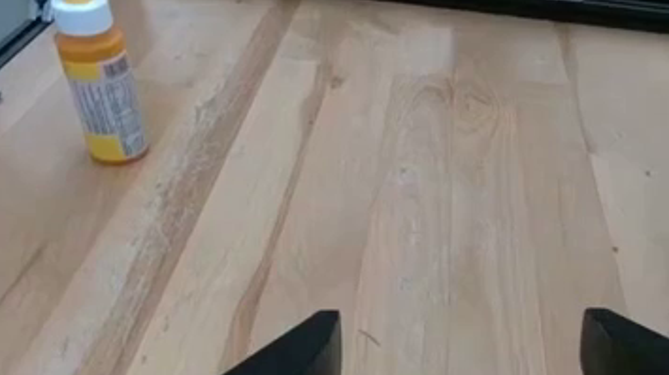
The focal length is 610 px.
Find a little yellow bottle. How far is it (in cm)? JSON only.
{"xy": [97, 66], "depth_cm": 32.3}
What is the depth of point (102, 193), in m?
0.35
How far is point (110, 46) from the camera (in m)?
0.32
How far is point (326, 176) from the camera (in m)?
0.38
